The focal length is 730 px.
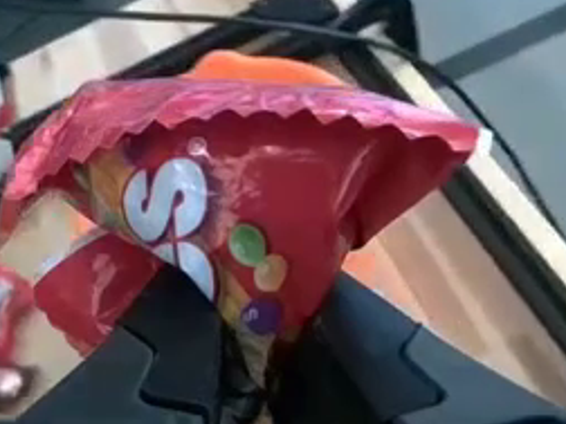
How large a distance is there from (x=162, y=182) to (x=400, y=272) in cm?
40.7

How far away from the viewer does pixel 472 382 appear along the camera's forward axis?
6.8 cm

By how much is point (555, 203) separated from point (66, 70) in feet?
3.426

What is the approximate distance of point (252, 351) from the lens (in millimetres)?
90

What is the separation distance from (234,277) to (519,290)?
1.308ft

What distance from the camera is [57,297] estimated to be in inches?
4.18

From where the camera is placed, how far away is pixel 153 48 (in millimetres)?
670

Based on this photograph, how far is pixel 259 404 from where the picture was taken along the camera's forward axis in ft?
0.307

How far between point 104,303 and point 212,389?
0.139 feet

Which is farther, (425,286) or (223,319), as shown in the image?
(425,286)

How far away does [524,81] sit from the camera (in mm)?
1622

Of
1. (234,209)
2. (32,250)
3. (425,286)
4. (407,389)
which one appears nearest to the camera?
(407,389)

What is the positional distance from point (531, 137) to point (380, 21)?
103.3 cm

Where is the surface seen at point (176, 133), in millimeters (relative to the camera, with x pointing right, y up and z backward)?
(-13, 10, -90)

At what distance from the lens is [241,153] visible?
0.290 feet

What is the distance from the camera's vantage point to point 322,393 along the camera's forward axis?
79mm

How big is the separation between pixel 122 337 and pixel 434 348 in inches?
1.20

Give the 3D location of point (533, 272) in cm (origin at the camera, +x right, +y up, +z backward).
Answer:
(14.4, -3.4, -45.3)

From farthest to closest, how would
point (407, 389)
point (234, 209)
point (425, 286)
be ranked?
point (425, 286)
point (234, 209)
point (407, 389)

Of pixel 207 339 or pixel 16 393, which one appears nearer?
pixel 207 339

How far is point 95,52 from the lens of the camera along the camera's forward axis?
687 mm

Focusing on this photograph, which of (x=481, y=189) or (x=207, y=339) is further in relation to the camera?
(x=481, y=189)

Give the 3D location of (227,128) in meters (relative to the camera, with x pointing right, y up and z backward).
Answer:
(-0.007, 0.010, -0.089)
